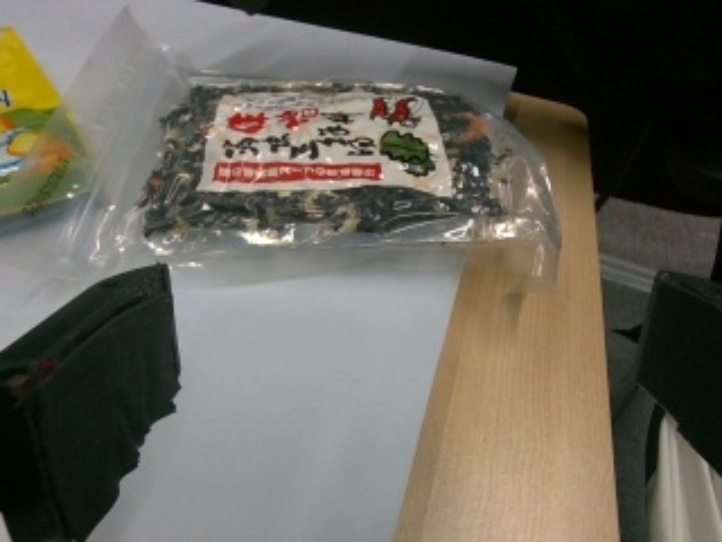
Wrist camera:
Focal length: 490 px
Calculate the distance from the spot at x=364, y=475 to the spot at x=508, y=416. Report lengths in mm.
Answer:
74 millimeters
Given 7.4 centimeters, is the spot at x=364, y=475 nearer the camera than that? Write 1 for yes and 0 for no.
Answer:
0
